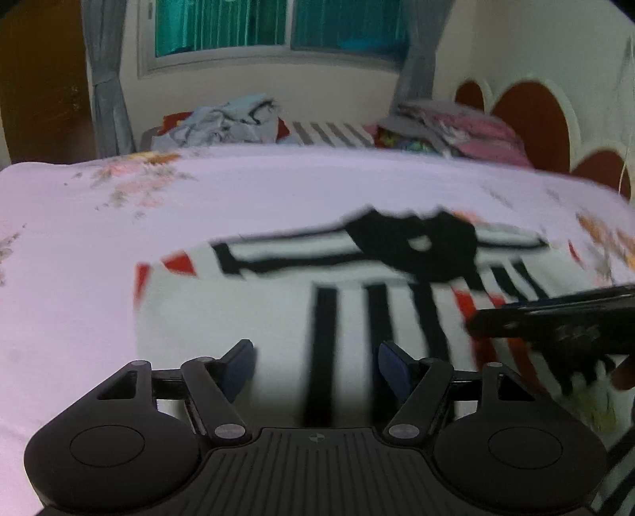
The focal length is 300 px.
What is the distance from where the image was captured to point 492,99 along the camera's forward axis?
1302 mm

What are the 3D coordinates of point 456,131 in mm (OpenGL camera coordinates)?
(523, 547, -948)

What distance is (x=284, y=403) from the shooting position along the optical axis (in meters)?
0.15

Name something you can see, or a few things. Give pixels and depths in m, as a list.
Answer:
- black collar [417, 242]: 0.275 m
- small white shirt [277, 310]: 0.198 m
- lilac floral bed sheet [79, 246]: 0.223 m
- red headboard [532, 115]: 1.052 m
- striped cloth [333, 132]: 1.471 m

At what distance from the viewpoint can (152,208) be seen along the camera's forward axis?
0.921 ft

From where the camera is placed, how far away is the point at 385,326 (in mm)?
189

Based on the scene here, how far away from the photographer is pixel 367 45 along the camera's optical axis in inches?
56.04

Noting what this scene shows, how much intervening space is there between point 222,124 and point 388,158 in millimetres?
893

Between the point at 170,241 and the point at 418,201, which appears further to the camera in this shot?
the point at 418,201

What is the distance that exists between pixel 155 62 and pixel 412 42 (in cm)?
153.1

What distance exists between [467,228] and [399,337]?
7.56 inches

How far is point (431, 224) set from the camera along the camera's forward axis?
301mm

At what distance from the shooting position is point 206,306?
19.3 cm

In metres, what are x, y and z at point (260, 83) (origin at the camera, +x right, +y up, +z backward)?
(-0.333, 1.093, -1.414)

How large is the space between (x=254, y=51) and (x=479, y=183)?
1555 millimetres

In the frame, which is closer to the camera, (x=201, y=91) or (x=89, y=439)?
(x=89, y=439)

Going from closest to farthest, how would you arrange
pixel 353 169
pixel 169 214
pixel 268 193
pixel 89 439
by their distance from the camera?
pixel 89 439 → pixel 169 214 → pixel 268 193 → pixel 353 169

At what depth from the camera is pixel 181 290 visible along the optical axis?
19.9 centimetres
